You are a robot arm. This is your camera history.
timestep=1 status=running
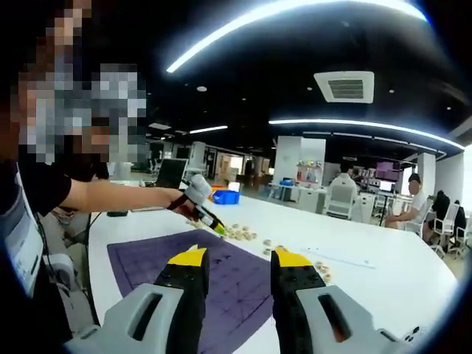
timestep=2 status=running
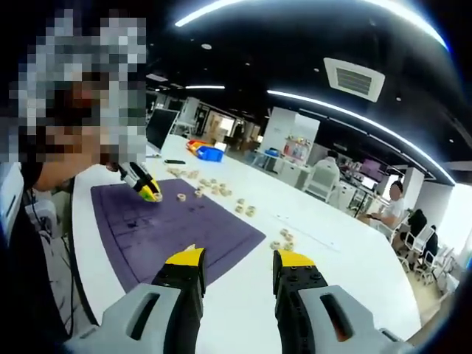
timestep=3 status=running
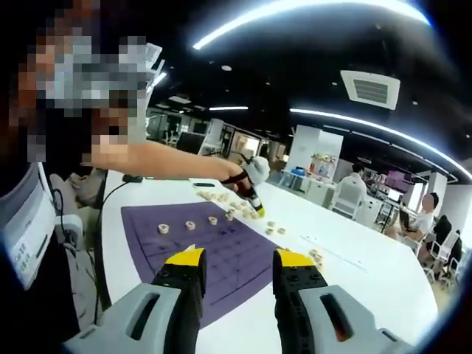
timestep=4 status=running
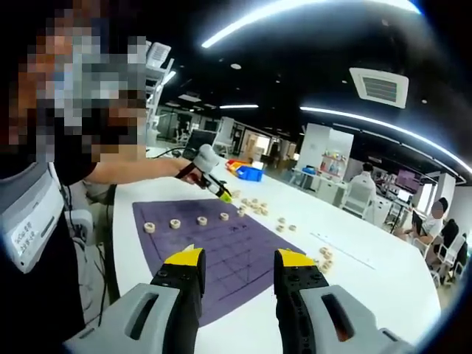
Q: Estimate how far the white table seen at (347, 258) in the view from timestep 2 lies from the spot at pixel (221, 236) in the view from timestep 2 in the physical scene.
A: 1.4 ft
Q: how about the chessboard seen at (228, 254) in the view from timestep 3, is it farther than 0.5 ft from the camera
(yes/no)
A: yes
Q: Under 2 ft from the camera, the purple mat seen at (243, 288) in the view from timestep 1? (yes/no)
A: yes
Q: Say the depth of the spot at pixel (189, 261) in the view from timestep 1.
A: 0.3 ft
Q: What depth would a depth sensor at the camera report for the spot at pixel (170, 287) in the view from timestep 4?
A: 0.2 ft
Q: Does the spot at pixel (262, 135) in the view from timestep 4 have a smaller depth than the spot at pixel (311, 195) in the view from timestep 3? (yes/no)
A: no
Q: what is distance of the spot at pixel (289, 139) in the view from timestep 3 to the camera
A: 17.1 ft
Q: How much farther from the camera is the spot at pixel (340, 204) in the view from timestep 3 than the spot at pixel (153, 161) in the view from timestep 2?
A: 5.3 ft
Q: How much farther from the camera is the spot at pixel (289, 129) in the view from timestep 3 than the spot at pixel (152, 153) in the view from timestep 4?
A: 13.3 ft
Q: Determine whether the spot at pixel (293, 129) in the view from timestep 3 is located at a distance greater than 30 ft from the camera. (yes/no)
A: no
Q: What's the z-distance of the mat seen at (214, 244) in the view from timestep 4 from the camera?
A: 1.1 ft
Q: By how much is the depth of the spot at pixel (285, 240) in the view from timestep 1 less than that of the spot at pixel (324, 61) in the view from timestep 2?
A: 3.6 ft
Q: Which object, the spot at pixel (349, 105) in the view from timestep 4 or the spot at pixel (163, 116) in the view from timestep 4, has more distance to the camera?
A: the spot at pixel (163, 116) in the view from timestep 4
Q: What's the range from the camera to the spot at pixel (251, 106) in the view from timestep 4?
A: 16.6 ft
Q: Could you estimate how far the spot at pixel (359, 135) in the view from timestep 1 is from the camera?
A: 12.6 ft
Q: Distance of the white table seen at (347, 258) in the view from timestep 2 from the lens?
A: 1.2 ft
